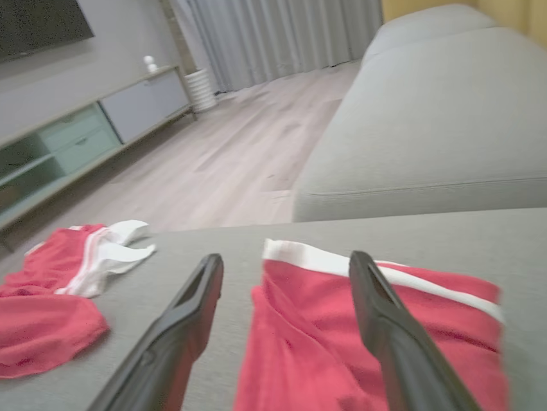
Question: Would you say point (x=231, y=183) is behind point (x=472, y=143), depth-wise, from the camera's view? True or false?
Answer: true

Question: does the camera sit more than 0.09 m from point (x=327, y=295)
True or false?
Answer: true

Question: depth of point (x=531, y=295)
Answer: 0.22 m

Question: depth from camera for point (x=211, y=217)
Answer: 1.33 m

Question: Can you tell how far point (x=99, y=206) is from the camera?
Answer: 1.89 m

Question: Distance, point (x=231, y=183) to point (x=189, y=139)?
Answer: 1.16 m

Question: Taking 6 m as the threshold, is point (x=189, y=139) beyond it from the camera? True or false?
Answer: false

Question: Please give distance of point (x=327, y=295) from point (x=472, y=143).
Answer: 0.42 m

